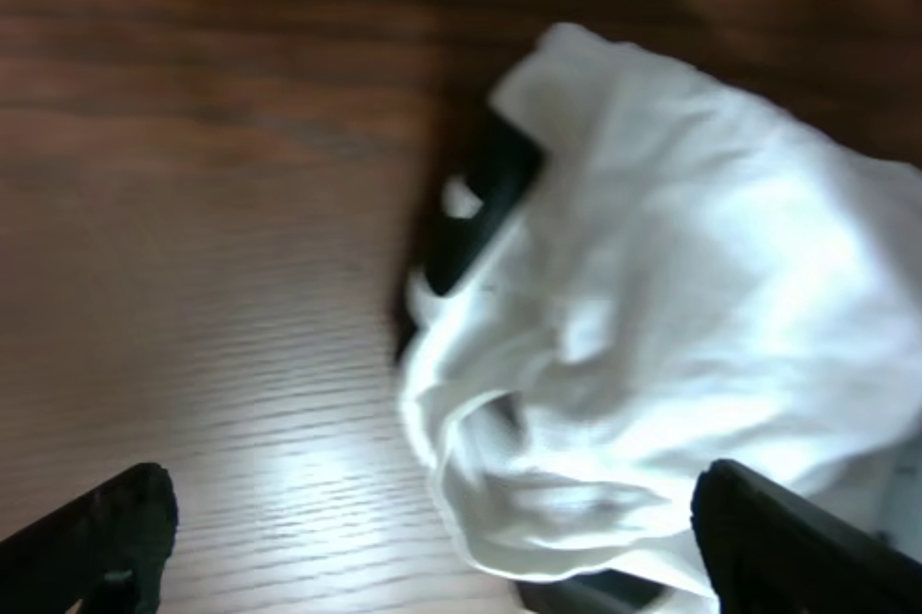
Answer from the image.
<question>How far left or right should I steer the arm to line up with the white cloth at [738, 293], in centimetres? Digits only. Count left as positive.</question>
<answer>-6.6</answer>
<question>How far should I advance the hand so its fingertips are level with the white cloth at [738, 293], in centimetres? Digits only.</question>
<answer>4.6</answer>
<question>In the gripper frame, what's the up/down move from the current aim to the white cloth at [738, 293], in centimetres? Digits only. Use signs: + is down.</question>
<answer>-1.2</answer>
